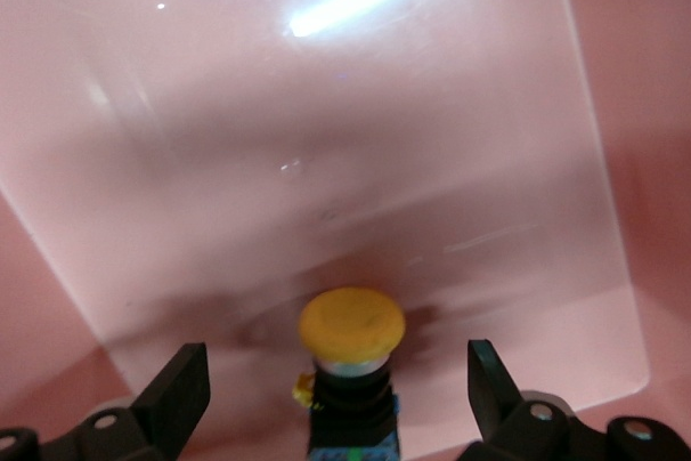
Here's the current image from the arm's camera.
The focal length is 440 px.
fingers to the button seen at [351, 371] how far
=> Looks like 0.010 meters.
